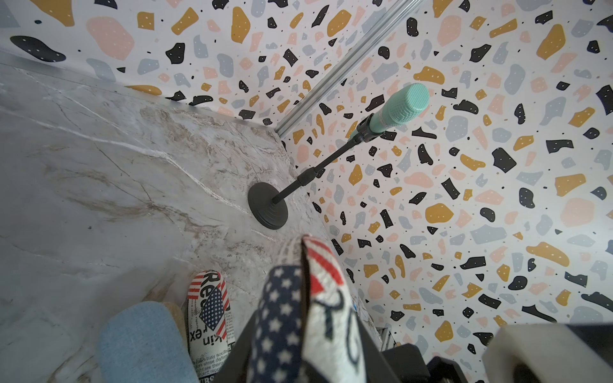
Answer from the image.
(1) Next: depth of point (278, 41) minus depth of point (388, 127). Give it in millimetres. Roughly is fine.
Solution: 130 mm.
(2) nearer the camera? point (413, 145) or point (297, 105)
Solution: Point (413, 145).
(3) Point (484, 78) closer than point (183, 279)? (yes/no)
Solution: No.
(4) Now find how far point (297, 105) is from point (413, 145). Give it in millimetres. Roughly is fine.
Solution: 378 mm.
(5) Let me know the depth of point (201, 211). Give it in millimetres. Roughly is fine.
Solution: 371 mm.
